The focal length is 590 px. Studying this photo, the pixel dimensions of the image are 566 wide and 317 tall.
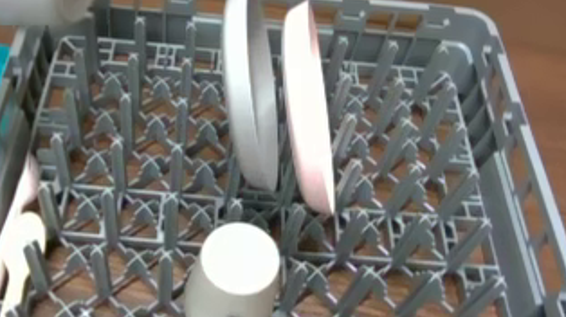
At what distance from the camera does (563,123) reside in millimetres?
736

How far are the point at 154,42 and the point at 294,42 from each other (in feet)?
0.917

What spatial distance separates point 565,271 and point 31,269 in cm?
42.7

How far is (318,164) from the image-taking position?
0.454 metres

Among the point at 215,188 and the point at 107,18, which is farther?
the point at 107,18

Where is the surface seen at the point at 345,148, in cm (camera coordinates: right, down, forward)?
(6.1, -1.0, 61.0)

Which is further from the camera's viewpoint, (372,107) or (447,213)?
(372,107)

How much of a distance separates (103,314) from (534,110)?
553mm

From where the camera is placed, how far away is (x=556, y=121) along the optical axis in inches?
28.99

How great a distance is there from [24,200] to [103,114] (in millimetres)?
133

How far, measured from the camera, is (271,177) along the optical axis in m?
0.497

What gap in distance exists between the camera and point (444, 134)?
2.216 ft

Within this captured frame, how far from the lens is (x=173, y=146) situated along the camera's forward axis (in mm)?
550

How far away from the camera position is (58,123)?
583 mm

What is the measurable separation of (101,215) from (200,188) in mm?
99

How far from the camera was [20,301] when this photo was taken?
1.466 feet

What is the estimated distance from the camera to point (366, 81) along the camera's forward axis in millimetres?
703

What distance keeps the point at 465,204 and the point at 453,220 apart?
2.5 centimetres

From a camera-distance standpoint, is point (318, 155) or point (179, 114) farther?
point (179, 114)

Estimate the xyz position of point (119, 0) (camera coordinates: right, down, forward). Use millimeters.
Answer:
(-179, -173, 627)

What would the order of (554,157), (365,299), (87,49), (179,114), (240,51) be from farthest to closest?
(554,157)
(87,49)
(179,114)
(365,299)
(240,51)

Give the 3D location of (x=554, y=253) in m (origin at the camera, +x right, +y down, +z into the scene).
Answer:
(0.218, 0.077, 0.502)

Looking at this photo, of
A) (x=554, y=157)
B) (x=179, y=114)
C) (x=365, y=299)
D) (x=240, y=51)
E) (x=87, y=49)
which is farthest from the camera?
(x=554, y=157)
